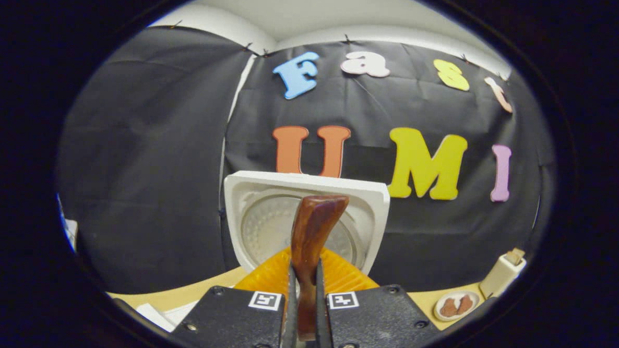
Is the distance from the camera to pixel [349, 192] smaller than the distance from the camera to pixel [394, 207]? yes
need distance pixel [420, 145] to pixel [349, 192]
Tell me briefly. The distance of pixel [420, 145] from pixel [349, 192] is about 0.58 m.
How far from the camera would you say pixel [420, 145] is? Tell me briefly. The depth of pixel [420, 145] is 0.56 m.
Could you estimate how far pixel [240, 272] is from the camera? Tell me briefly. Pixel [240, 272] is at a depth of 0.49 m.
